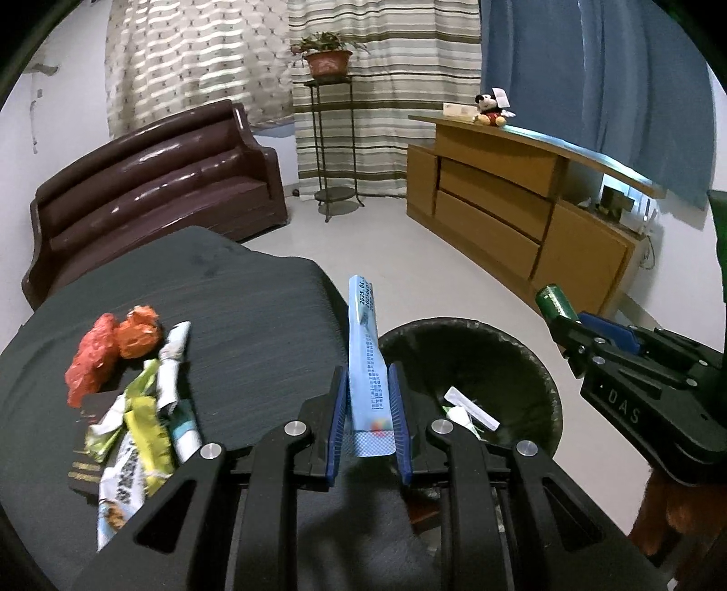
Input: Where along the depth axis is the spot at (236, 319), counting from the camera? (in centimeters) Reply in plain English.
Output: Maybe 20.9 cm.
Input: Where along the depth axis is the spot at (302, 530), counting from the camera? (in centimeters) Reply in plain English.
Output: Maybe 9.6 cm.
Input: Where along the depth axis is the spot at (450, 518), counting from the camera? (in centimeters) Reply in plain English.
Output: Maybe 4.8 cm.
Input: Where along the depth axis is the spot at (508, 318), counting from the camera? (in centimeters) Reply in plain English.
Output: Maybe 96.2 cm.
Input: Where along the depth axis is the spot at (317, 522), counting from the camera? (in centimeters) Reply in plain English.
Output: Maybe 10.0 cm.
Input: Where along the depth axis is the spot at (283, 235), counting from the camera? (in centimeters) Reply in plain English.
Output: Maybe 154.9 cm.
Input: How much distance separates the camera from the spot at (331, 200)? (in centimeters) Reply in plain English.
Output: The camera is 163.1 cm from the spot at (331, 200).
